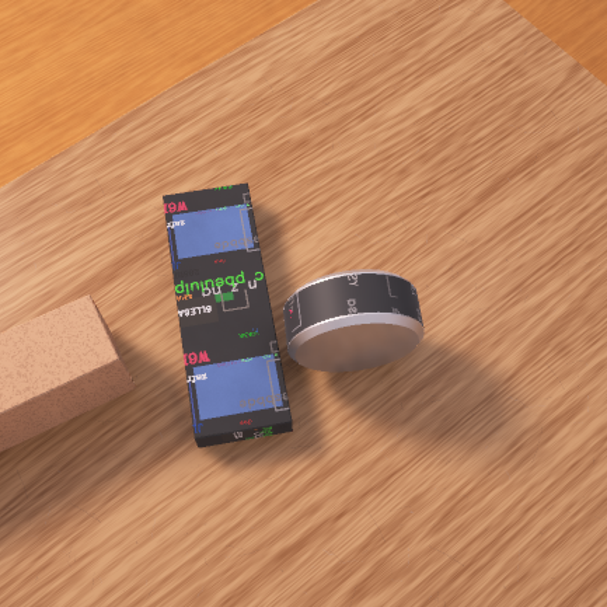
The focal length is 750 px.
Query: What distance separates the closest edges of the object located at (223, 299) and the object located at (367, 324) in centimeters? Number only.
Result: 0.9
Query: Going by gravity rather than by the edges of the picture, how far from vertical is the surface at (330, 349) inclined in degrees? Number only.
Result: 0
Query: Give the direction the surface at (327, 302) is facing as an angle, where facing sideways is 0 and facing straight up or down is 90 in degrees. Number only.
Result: 65
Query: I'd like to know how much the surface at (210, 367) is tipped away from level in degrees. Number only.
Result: 0
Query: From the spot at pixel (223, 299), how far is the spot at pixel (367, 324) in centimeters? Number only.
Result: 11.5
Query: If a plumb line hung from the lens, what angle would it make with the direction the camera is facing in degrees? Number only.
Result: 26
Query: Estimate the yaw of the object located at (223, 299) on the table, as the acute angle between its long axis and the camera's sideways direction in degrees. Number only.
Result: 79
